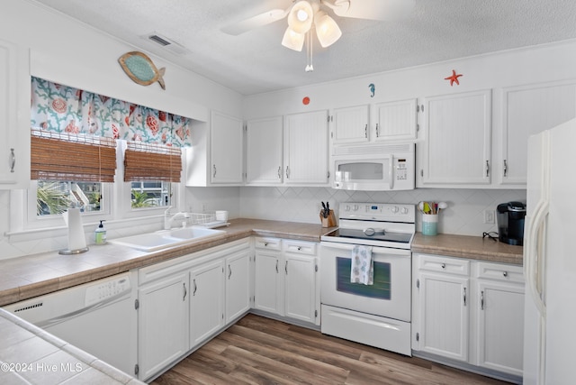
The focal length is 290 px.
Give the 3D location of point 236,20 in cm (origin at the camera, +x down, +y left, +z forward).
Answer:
(-112, 34, 188)

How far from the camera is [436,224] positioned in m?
2.66

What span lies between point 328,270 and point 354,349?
66 cm

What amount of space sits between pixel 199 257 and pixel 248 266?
0.72 meters

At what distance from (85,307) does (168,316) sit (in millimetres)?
626

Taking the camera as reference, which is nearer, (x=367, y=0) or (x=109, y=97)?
(x=367, y=0)

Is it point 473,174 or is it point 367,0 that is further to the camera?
point 473,174

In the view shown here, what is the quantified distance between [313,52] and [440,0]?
0.96m

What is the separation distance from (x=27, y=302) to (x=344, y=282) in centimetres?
209

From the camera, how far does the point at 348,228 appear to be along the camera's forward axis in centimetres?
302

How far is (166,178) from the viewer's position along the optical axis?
111 inches

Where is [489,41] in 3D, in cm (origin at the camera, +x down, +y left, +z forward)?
(-112, -150, 215)

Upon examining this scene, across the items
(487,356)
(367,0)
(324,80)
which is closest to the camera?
(367,0)

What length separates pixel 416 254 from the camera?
227 cm

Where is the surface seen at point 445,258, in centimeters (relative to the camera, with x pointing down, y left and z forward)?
(49, -118, 216)

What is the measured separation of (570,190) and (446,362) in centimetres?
178

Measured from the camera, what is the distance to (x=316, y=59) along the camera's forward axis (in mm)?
2471

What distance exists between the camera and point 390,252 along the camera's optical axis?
91.8 inches

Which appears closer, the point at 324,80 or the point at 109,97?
the point at 109,97

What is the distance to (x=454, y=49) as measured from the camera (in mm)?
2268

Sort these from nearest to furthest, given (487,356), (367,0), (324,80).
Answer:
(367,0)
(487,356)
(324,80)

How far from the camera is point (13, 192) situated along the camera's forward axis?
5.85 feet

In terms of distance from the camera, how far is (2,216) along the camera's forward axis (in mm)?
1732
